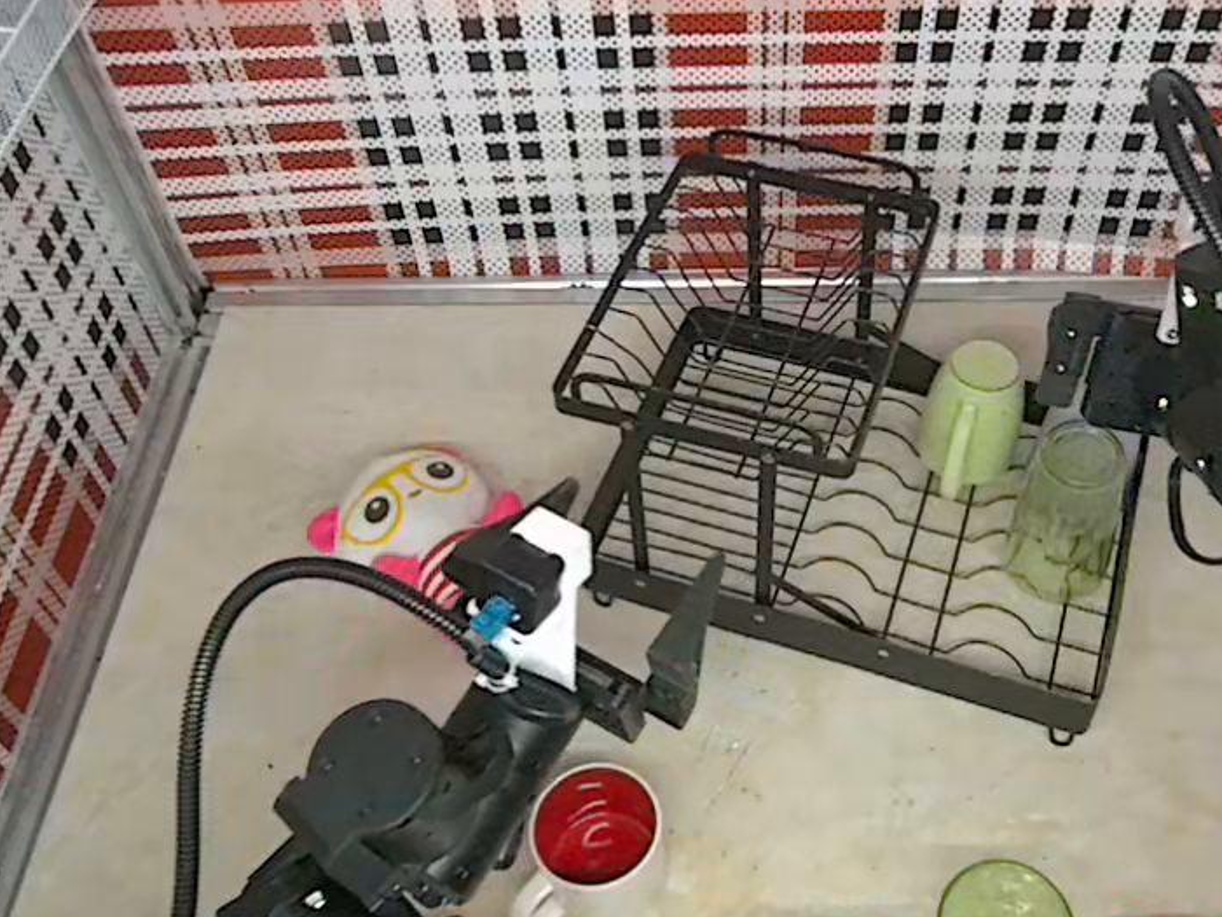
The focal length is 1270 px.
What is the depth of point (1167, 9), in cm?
105.5
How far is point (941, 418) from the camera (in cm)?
101.5
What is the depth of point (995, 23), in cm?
107.0
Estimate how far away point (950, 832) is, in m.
0.898
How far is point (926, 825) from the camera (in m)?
0.900
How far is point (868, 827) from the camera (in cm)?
89.6
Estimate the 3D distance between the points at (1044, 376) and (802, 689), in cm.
35.4
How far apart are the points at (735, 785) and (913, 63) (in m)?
0.620
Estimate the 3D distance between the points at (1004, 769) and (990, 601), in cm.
13.3
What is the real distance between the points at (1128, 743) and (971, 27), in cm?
59.2
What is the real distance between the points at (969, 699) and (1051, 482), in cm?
17.7
